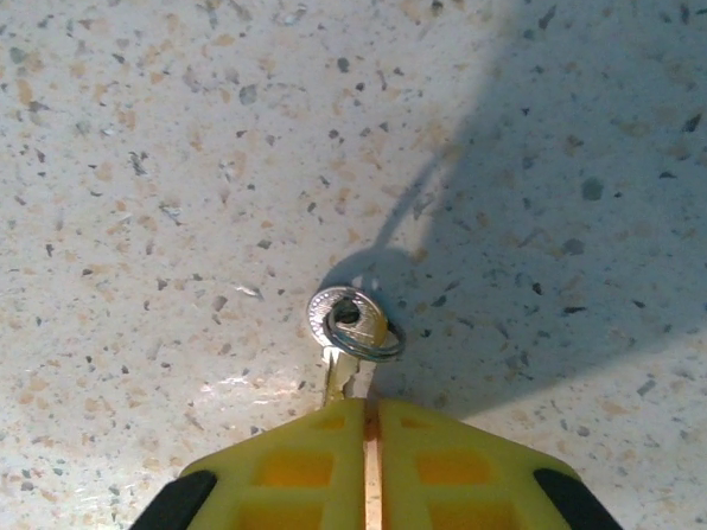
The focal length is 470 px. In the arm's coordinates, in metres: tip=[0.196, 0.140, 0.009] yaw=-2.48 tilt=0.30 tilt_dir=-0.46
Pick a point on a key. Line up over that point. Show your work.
Key: at (341, 320)
Going straight down, the gripper lands at: (372, 420)
Gap right in the picture ≈ -0.005 m
Gap up in the picture ≈ 0.021 m
Picture right, in the arm's axes = (cos(yaw), sin(yaw)) = (cos(-2.48), sin(-2.48)) = (-0.789, -0.614)
Picture up, in the arm's axes = (-sin(yaw), cos(yaw)) = (0.614, -0.789)
Move = gap right * picture right + gap up * picture up = -0.005 * (-0.789, -0.614) + 0.021 * (0.614, -0.789) = (0.017, -0.013) m
New position = tip + move = (0.196, 0.140) + (0.017, -0.013) = (0.213, 0.127) m
Length of the move = sqrt(0.017^2 + (-0.013)^2) = 0.021 m
Already lined up (within 0.02 m)? 0.021 >= 0.02, so no
